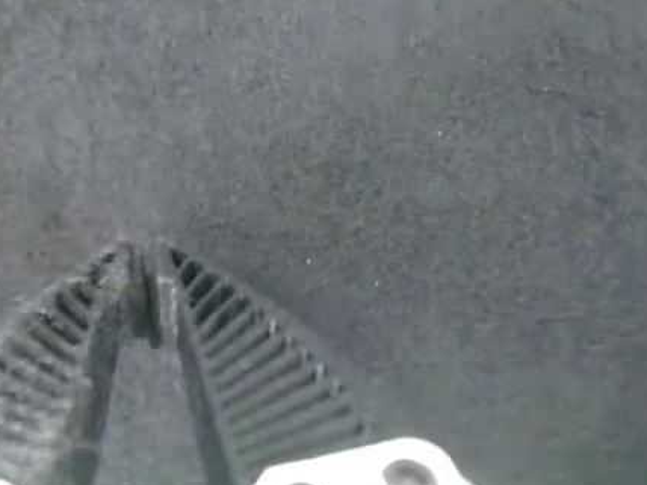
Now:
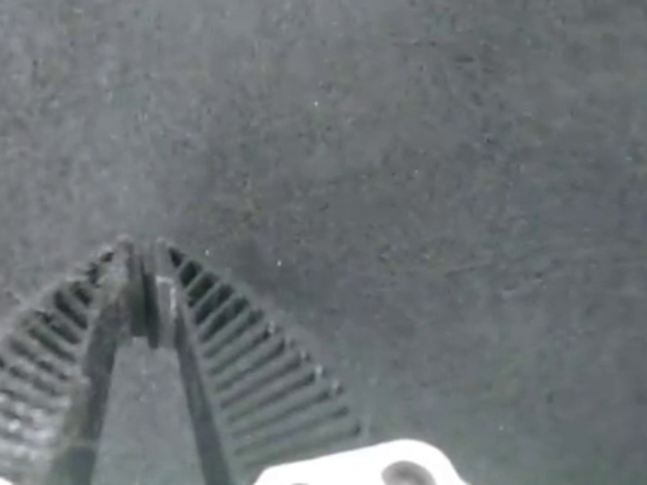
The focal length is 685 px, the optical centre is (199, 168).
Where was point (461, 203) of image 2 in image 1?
[559, 251]
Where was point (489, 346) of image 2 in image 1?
[562, 395]
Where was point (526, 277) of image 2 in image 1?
[610, 333]
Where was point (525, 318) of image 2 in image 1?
[601, 372]
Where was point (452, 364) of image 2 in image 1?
[524, 408]
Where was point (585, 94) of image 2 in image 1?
out of view
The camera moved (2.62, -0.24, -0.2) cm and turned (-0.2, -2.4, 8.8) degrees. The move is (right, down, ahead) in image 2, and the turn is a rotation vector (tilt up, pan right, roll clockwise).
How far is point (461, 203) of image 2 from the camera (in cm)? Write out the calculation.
In image 1: (559, 251)
Lens distortion: small
Without the rotation = (559, 251) rotated by (0.2, 2.4, -8.8) degrees = (605, 191)
Shift in x = 605 - 461 = 144 px
Pixels from centre = 605 - 199 = 406 px
Depth = (focal length * move right - pixels from centre * move ahead) / shift = (685 * 2.62 - 406 * (-0.2)) / 144 = (1794.7 - (-81.2)) / 144 = 1875.9 / 144 = 13.0 cm
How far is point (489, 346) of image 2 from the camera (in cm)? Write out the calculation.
In image 1: (562, 395)
Lens distortion: small
Without the rotation = (562, 395) rotated by (0.2, 2.4, -8.8) degrees = (630, 336)
Shift in x = 630 - 489 = 141 px
Pixels from centre = 630 - 199 = 431 px
Depth = (focal length * move right - pixels from centre * move ahead) / shift = (685 * 2.62 - 431 * (-0.2)) / 141 = (1794.7 - (-86.2)) / 141 = 1880.9 / 141 = 13.3 cm
